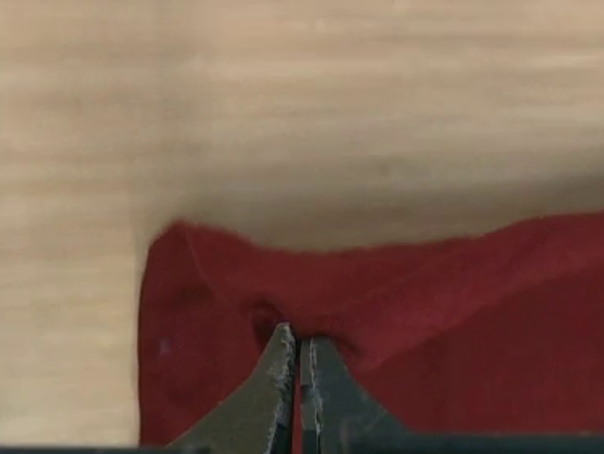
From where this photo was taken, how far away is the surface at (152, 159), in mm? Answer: 332mm
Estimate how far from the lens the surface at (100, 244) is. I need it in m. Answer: 0.325m
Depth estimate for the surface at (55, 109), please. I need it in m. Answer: 0.327m
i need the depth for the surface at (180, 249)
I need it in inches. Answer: 12.8in
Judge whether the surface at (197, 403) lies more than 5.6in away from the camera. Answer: yes
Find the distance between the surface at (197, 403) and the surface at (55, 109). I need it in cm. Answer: 16.5cm
